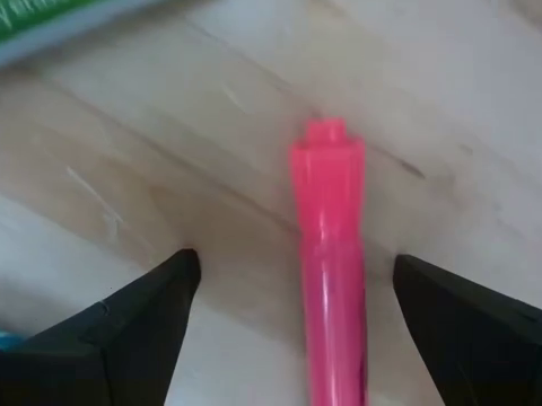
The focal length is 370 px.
What 3D move, in the hand's own frame, puts the fingertips on the pink marker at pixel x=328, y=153, in mm? right 5 mm, up 38 mm, back 16 mm
